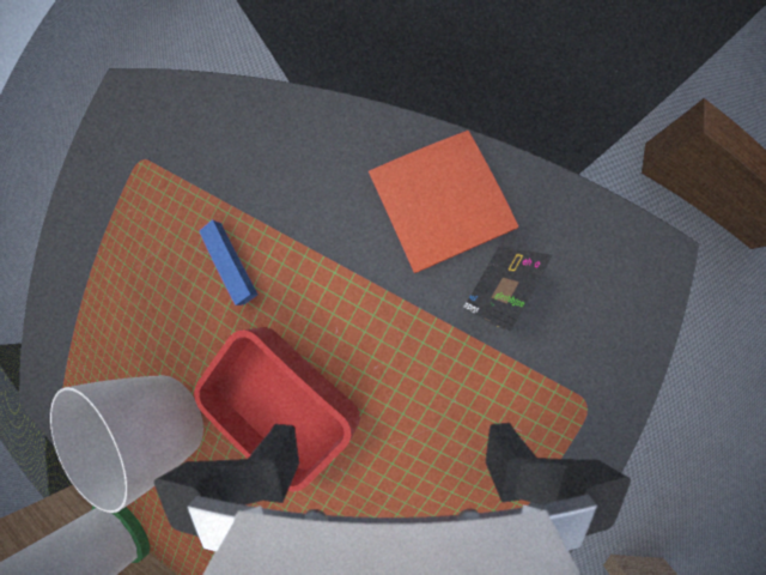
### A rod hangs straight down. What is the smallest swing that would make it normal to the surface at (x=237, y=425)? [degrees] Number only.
90

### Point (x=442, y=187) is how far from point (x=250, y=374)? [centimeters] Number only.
21

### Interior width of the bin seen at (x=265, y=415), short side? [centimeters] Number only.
7

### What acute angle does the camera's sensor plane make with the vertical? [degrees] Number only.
83

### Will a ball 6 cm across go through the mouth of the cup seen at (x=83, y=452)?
Yes.

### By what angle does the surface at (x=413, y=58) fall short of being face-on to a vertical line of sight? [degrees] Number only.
90

